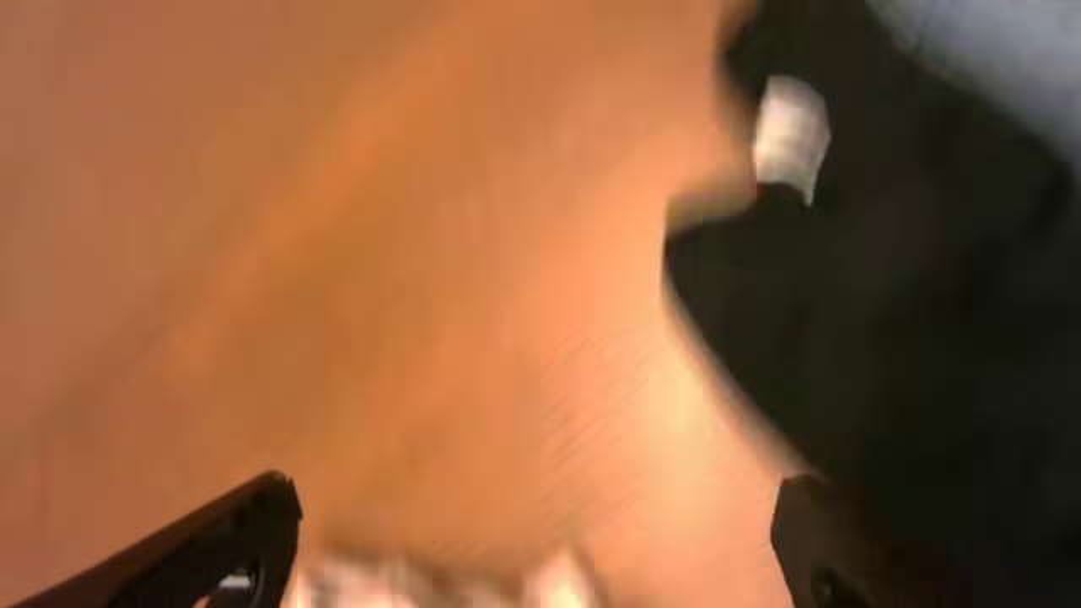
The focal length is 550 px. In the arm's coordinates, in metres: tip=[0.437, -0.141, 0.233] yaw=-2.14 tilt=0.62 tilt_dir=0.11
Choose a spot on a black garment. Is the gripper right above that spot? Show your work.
Black garment: pixel (914, 289)
Spot straight below the gripper: (709, 377)
Gap right in the picture ≈ 0.097 m
Gap up in the picture ≈ 0.047 m
Picture right, in the arm's axes = (cos(yaw), sin(yaw)) = (cos(-2.14), sin(-2.14)) = (-0.539, -0.842)
Picture up, in the arm's axes = (-sin(yaw), cos(yaw)) = (0.842, -0.539)
Move = gap right × picture right + gap up × picture up = 0.097 × (-0.539, -0.842) + 0.047 × (0.842, -0.539) = (-0.013, -0.107) m
New position = tip + move = (0.437, -0.141) + (-0.013, -0.107) = (0.424, -0.248) m
Length of the move = √((-0.013)² + (-0.107)²) = 0.108 m
Lined up (within 0.02 m)? 0.108 ≥ 0.02, so no
